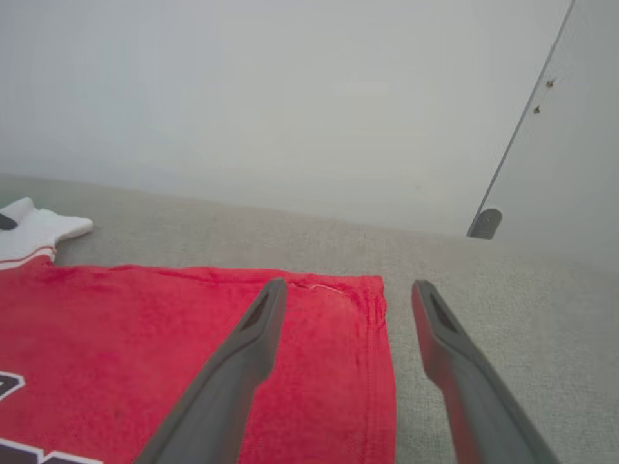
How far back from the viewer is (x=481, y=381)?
65 mm

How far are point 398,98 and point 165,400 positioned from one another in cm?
43.2

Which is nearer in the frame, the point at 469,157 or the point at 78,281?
the point at 78,281

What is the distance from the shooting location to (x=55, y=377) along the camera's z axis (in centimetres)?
20.3

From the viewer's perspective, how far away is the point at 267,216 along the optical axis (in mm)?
356

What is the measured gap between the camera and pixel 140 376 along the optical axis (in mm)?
203

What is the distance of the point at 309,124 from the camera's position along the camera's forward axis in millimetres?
492

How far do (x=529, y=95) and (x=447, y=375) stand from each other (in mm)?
466

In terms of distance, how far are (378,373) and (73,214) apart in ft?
1.103

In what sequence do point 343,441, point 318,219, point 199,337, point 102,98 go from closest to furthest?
point 343,441, point 199,337, point 318,219, point 102,98

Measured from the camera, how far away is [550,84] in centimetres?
42.9

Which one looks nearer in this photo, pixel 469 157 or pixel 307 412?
pixel 307 412

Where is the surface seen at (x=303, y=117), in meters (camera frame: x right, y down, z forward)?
(-0.008, -0.169, 0.487)

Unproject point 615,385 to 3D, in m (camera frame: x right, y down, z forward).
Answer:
(0.230, 0.115, 0.201)

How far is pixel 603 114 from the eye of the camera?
1.413 feet

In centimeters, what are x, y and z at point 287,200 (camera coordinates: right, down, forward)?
(-3.9, -5.6, 58.5)

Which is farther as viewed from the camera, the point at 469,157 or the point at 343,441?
the point at 469,157

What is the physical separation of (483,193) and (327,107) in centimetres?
28.1

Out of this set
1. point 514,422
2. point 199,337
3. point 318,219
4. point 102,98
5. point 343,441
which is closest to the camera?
point 514,422

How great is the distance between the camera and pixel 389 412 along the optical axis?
0.179 metres

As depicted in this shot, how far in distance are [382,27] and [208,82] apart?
0.252 meters

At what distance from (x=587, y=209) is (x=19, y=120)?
3.335 ft

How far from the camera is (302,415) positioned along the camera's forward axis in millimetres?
181
